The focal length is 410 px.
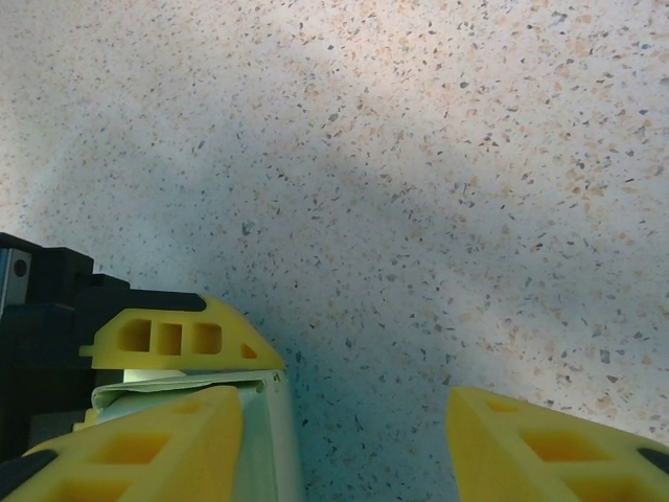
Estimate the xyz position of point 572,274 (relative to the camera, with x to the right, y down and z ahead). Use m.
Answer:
(0.088, 0.007, 0.151)

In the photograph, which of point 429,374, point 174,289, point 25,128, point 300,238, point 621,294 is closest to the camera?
point 621,294

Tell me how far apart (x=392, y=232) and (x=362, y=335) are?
0.047 meters

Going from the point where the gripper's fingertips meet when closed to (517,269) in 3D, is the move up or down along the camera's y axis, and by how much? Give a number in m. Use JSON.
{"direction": "up", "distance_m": 0.029}

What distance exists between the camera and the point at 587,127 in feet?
0.509

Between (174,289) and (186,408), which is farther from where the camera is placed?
(174,289)

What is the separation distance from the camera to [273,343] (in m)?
0.201

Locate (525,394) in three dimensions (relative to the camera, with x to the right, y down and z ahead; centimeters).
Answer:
(7.1, 5.2, 15.2)

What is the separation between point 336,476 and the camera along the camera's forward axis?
178 millimetres

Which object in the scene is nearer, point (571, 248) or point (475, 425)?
point (475, 425)

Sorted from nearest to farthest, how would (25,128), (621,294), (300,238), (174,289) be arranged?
1. (621,294)
2. (300,238)
3. (174,289)
4. (25,128)

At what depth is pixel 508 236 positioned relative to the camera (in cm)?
16.2

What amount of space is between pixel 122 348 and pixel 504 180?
15.4 centimetres

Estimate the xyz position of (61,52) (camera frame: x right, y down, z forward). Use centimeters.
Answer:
(-21.6, -15.9, 31.8)

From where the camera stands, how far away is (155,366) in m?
0.132

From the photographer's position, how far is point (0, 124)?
341mm

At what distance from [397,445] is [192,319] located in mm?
98

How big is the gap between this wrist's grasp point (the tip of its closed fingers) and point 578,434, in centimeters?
4.7

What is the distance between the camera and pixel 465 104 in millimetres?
176

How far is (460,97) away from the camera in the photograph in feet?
0.583

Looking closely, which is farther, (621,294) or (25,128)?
(25,128)

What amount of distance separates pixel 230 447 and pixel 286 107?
0.577 ft

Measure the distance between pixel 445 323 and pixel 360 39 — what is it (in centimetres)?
14.5

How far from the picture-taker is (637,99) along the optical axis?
149 millimetres

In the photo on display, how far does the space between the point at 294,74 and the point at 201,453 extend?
197 mm

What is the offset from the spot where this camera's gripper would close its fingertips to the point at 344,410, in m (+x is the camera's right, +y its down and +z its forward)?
(0.002, 0.034, 0.088)

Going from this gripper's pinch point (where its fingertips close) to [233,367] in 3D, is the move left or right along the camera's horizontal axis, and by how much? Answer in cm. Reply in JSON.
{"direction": "left", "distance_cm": 3.7}
